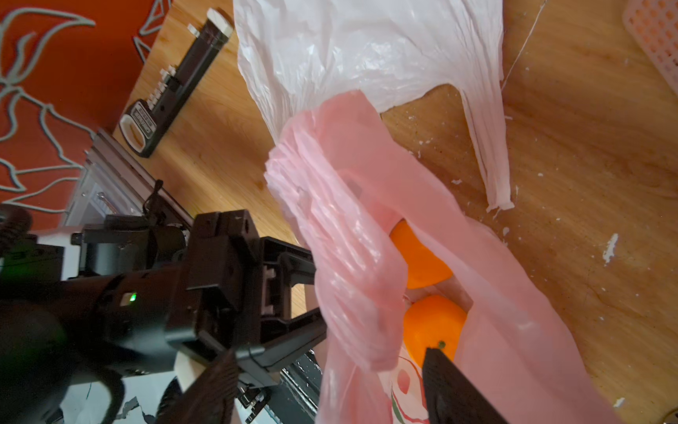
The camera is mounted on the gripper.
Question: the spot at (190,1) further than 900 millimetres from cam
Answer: No

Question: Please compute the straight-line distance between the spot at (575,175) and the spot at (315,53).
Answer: About 335 millimetres

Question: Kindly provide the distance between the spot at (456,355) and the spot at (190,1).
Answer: About 627 millimetres

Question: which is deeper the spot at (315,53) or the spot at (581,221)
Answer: The spot at (315,53)

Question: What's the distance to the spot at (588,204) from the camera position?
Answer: About 279 millimetres

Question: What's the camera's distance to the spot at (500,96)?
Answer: About 281 millimetres

